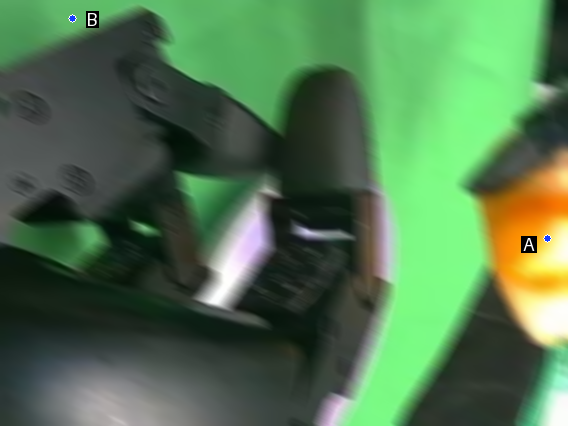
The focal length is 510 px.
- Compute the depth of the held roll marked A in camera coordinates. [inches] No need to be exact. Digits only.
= 7
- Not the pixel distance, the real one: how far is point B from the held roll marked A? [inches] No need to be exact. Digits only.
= 7
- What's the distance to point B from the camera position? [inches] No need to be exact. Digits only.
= 6
